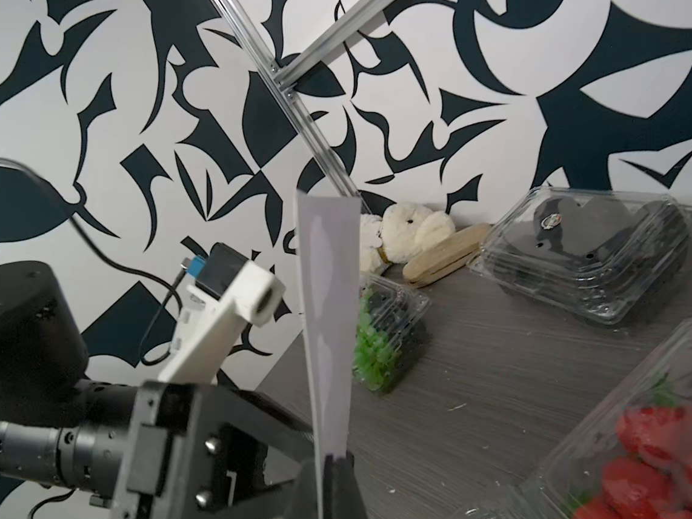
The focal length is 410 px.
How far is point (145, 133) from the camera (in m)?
0.75
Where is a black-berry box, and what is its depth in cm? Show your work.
Pixel: (587, 248)
Edges: (507, 214), (673, 275)
Span in pixels = √((673 − 507)² + (275 − 214)²) = 177 px
Actual span ≈ 19.5 cm
Depth = focal length × actual span / span in pixels = 410 × 19.5 / 177 = 45.2 cm
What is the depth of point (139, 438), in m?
0.19
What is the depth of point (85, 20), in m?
0.70
